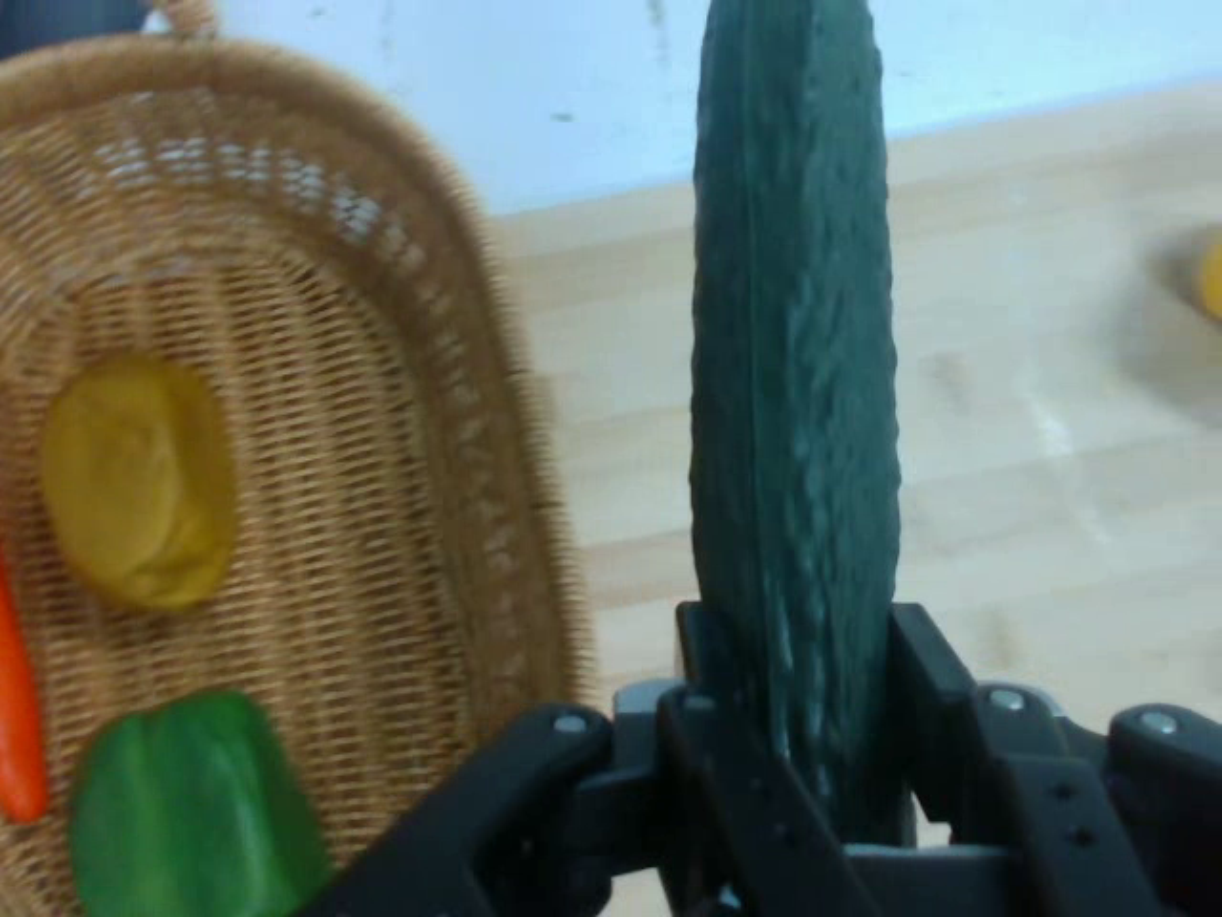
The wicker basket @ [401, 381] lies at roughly 432 millimeters from the camera.
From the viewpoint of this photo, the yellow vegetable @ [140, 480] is 370 millimeters away.
